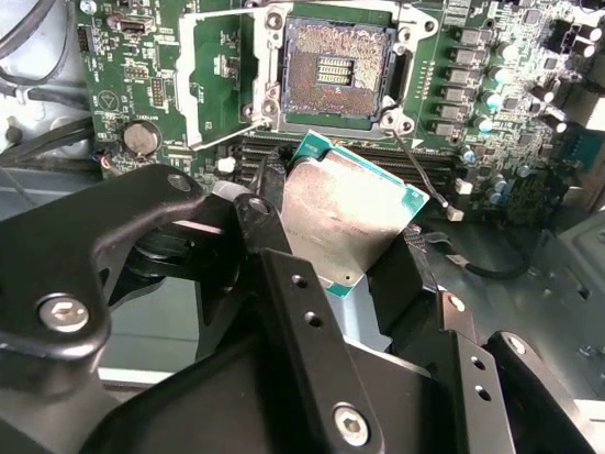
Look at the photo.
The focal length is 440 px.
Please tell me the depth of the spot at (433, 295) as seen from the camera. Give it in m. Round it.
0.12
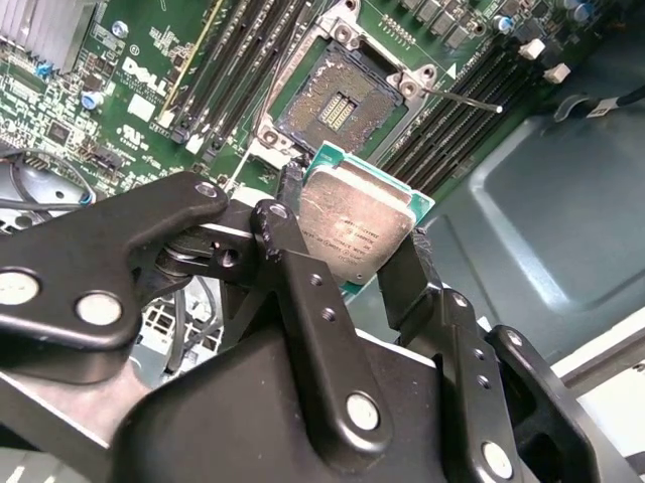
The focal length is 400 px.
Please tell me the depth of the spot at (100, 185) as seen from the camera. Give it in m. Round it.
0.26
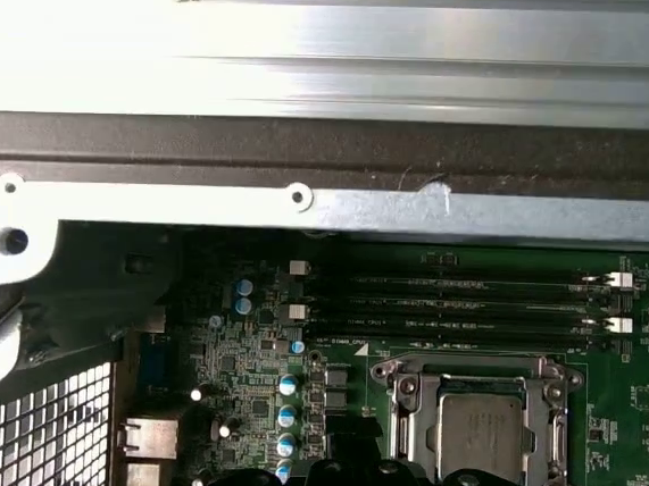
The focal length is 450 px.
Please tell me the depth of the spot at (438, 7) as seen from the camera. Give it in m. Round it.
0.24
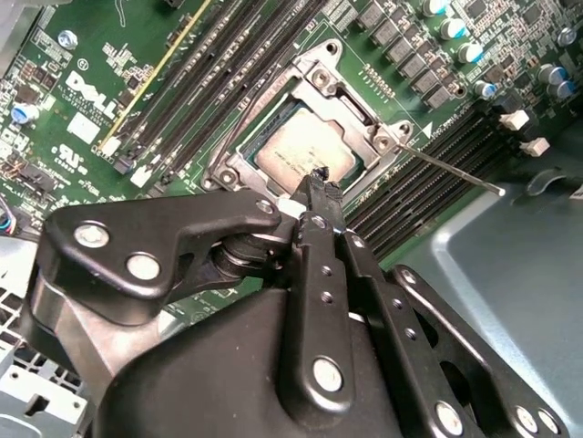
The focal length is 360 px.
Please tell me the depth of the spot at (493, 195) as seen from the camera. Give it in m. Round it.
0.21
